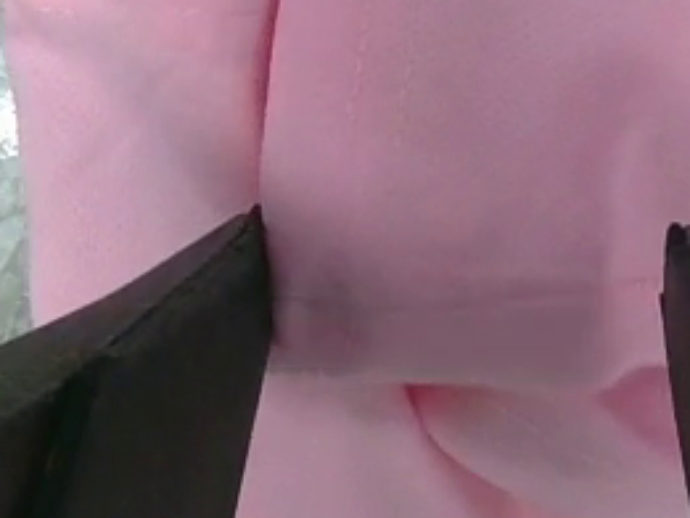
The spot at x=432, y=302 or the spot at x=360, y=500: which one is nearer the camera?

The spot at x=432, y=302.

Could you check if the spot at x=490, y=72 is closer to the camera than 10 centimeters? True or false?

False.

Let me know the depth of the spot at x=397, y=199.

16.7 centimeters.

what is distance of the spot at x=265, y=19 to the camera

16.7 centimeters.

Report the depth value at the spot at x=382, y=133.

16.5 centimeters.

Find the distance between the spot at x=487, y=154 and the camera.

16.6 centimeters.

